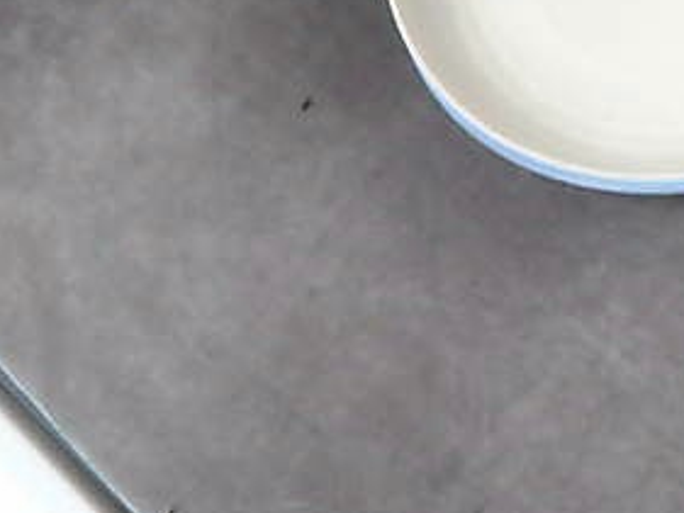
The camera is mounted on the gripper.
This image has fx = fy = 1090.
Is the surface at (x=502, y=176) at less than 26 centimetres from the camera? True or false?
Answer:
False
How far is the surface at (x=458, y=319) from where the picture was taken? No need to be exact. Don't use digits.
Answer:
Thirty-six centimetres
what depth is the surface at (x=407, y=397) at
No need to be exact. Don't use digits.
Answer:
Thirty-five centimetres
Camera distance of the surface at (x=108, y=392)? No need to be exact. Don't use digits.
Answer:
Forty centimetres
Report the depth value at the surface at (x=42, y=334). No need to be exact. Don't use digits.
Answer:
Forty-three centimetres
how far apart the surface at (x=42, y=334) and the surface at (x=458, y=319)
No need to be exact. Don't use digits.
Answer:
Seventeen centimetres
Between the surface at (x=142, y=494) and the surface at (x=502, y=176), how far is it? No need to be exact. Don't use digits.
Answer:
Seventeen centimetres
